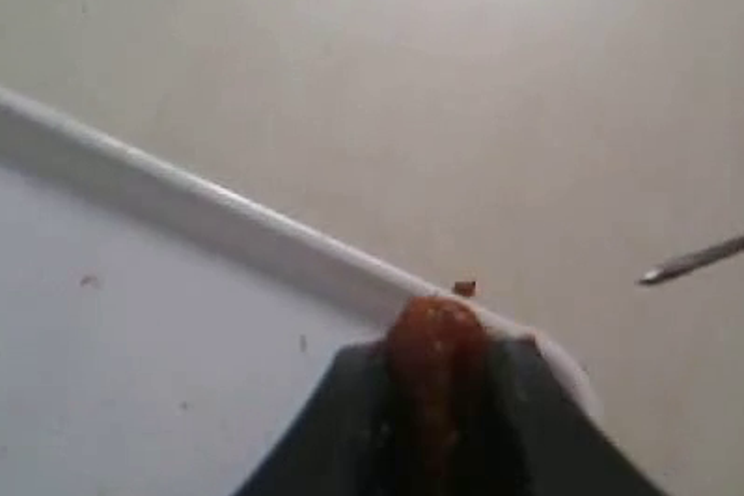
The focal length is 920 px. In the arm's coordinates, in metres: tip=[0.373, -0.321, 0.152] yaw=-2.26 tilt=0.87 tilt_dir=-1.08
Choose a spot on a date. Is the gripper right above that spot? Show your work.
Date: at (439, 413)
Where the gripper would land: (435, 410)
Offset right in the picture ≈ -0.004 m
Offset up in the picture ≈ -0.002 m
Picture right, in the arm's axes = (cos(yaw), sin(yaw)) = (cos(-2.26), sin(-2.26)) = (-0.636, -0.772)
Picture up, in the arm's axes = (-sin(yaw), cos(yaw)) = (0.772, -0.636)
Move = offset right · picture right + offset up · picture up = -0.004 · (-0.636, -0.772) + (-0.002) · (0.772, -0.636) = (0.001, 0.004) m
Target = tip + move = (0.373, -0.321) + (0.001, 0.004) = (0.374, -0.317) m
Length of the move = √(0.001² + 0.004²) = 0.004 m
Lined up (within 0.02 m)? 0.004 < 0.02, so yes
